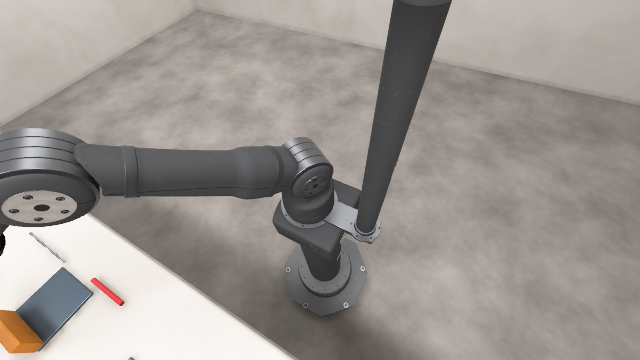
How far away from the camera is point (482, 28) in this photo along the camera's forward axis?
2143 millimetres

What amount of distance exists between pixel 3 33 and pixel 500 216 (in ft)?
14.125

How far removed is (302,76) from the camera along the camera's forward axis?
99.10 inches

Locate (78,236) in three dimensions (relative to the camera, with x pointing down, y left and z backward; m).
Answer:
(0.166, 0.710, -0.713)

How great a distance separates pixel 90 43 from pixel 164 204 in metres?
2.395

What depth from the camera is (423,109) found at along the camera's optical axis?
214.6 centimetres

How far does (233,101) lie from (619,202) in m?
3.027

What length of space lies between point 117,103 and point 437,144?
305.3cm

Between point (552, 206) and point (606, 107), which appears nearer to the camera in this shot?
point (552, 206)

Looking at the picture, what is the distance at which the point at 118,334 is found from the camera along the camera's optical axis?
1.862ft

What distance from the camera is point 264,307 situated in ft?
4.421

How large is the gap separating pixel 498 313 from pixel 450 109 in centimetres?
158.6

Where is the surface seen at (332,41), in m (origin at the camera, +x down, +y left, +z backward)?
(-1.638, -0.148, -2.867)

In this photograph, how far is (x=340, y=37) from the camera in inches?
111.77

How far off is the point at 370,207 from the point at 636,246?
77.91 inches

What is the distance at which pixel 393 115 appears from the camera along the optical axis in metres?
0.311

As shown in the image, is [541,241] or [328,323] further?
[541,241]

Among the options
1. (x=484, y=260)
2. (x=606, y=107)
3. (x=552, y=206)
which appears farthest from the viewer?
(x=606, y=107)

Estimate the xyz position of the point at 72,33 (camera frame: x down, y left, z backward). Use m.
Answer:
(-1.531, 2.587, -2.534)

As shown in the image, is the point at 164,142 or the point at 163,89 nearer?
the point at 164,142

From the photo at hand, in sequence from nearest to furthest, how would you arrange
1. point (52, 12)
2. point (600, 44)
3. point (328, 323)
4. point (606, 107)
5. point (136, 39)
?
point (328, 323)
point (600, 44)
point (606, 107)
point (52, 12)
point (136, 39)

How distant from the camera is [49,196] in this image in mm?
283

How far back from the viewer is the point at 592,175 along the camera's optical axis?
5.540 feet
